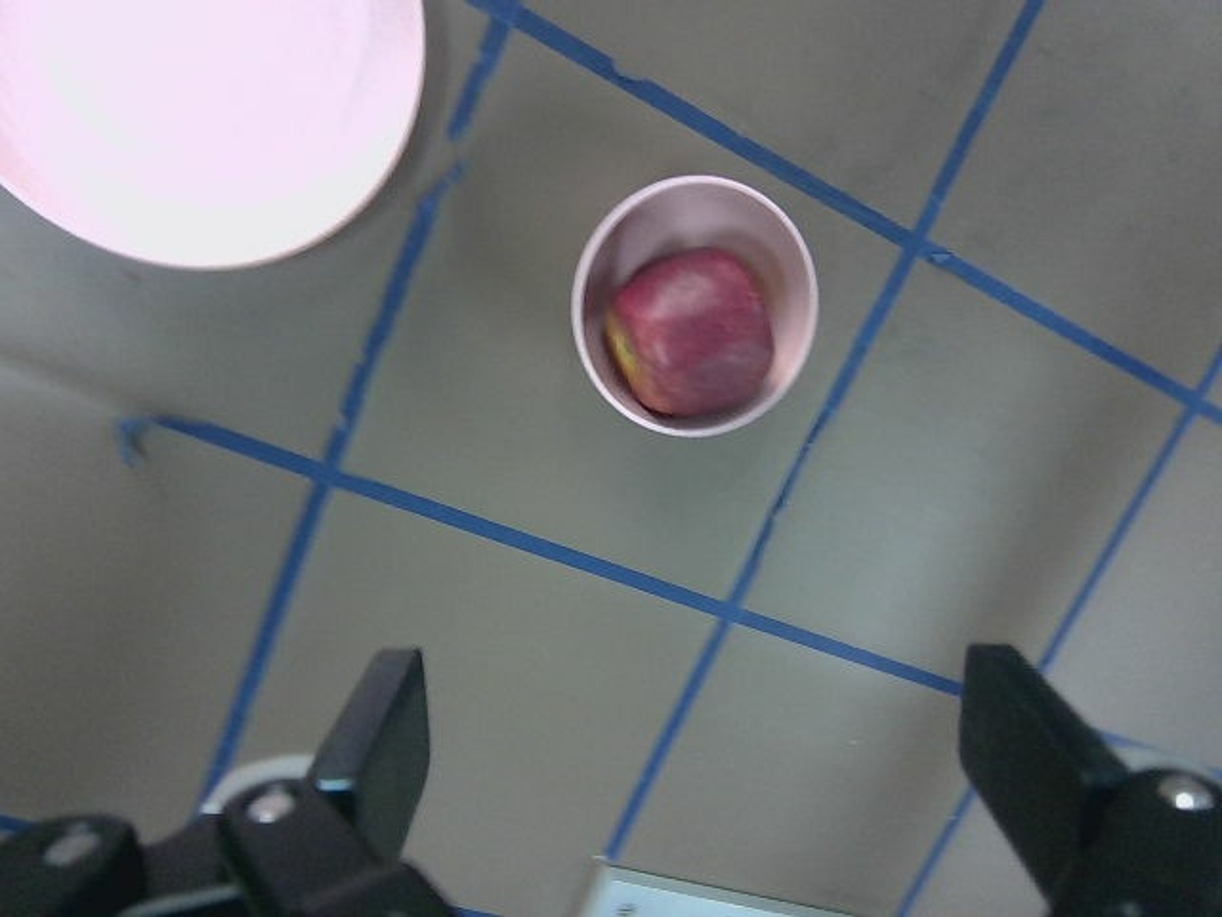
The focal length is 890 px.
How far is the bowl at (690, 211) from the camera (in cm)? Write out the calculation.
Actual size: about 12.6 cm
Opposite edges: (695, 176), (695, 436)
Size in the image = 436 - 176 = 260 px
Depth = focal length * actual size / size in the image = 890 * 12.6 / 260 = 43.1 cm
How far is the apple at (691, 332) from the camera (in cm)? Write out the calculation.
Actual size: about 7.6 cm
Opposite edges: (611, 353), (767, 314)
Size in the image = sqrt((767 - 611)^2 + (353 - 314)^2) = 161 px
Depth = focal length * actual size / size in the image = 890 * 7.6 / 161 = 42.0 cm
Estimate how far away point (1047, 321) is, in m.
0.541
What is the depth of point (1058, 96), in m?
0.492
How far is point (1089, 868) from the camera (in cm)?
8.2
